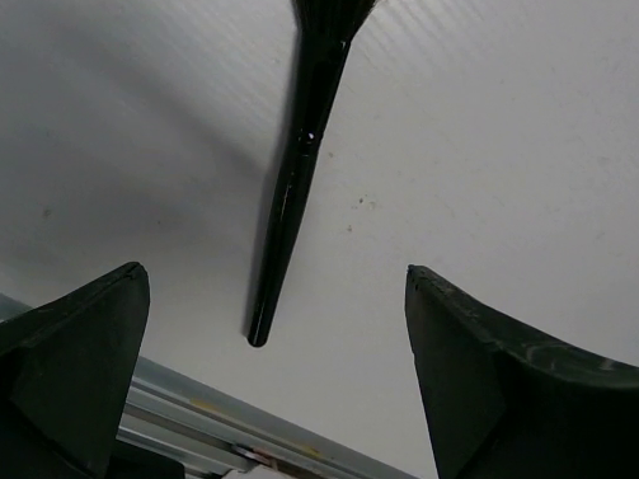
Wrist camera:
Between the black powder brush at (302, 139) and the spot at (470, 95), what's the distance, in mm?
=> 78 mm or so.
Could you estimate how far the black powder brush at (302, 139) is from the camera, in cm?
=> 19.9 cm from the camera.
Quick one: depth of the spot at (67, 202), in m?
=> That's 0.198 m.
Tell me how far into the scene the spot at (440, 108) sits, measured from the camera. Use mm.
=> Close to 217 mm.
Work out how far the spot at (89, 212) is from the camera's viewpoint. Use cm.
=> Maybe 20.2 cm.
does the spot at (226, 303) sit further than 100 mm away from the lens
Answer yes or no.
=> Yes.
